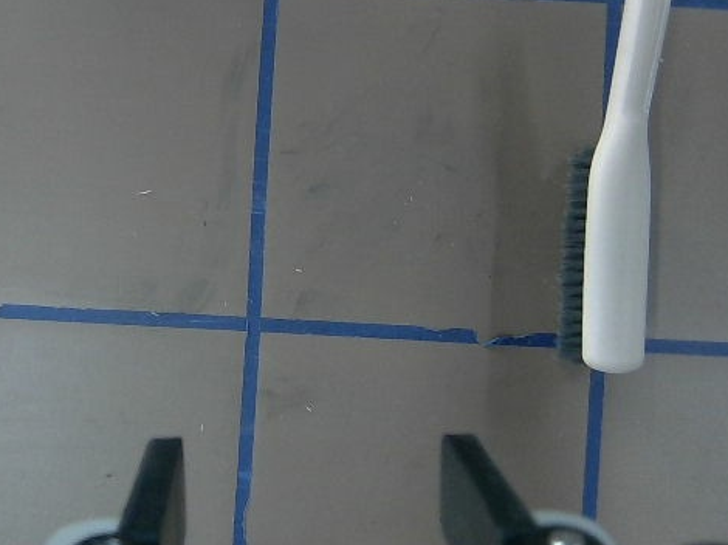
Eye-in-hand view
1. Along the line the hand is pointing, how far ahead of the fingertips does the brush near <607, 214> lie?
11.0in
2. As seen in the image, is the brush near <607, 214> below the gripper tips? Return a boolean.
False
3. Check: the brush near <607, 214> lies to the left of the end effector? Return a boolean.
False
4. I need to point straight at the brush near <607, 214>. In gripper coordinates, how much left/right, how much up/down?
Right 7.7in and up 1.2in
